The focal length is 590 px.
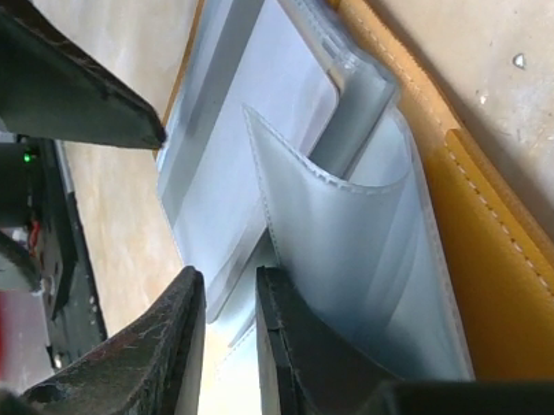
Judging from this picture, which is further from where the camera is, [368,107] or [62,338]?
[62,338]

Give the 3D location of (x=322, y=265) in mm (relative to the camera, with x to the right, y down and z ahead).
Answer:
(9, 11, 115)

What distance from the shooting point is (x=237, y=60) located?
0.149 m

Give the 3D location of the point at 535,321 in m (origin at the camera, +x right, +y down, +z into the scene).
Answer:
(0.036, 0.016, 0.085)

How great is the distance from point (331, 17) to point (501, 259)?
0.197 ft

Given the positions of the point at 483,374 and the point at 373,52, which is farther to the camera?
the point at 373,52

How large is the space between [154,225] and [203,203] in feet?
0.249

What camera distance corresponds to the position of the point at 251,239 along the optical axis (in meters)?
0.145

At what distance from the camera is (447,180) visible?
0.098 m

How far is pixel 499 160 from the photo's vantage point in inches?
3.77

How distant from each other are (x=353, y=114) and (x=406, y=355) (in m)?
0.044

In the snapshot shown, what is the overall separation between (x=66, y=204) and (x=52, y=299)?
6.3 centimetres

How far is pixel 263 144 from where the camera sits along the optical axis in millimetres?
126

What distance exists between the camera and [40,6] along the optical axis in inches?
18.14

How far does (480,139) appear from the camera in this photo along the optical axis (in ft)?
0.324

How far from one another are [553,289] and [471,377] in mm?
17

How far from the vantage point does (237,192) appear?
0.153 meters

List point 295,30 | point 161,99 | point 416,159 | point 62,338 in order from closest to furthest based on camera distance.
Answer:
point 416,159 < point 295,30 < point 161,99 < point 62,338

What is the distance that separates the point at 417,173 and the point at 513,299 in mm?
25

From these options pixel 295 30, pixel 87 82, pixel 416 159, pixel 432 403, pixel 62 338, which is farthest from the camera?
pixel 62 338

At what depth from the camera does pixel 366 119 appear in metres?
0.110

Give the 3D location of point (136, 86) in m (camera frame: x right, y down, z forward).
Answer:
(-0.061, -0.052, 0.254)

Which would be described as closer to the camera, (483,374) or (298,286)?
(483,374)
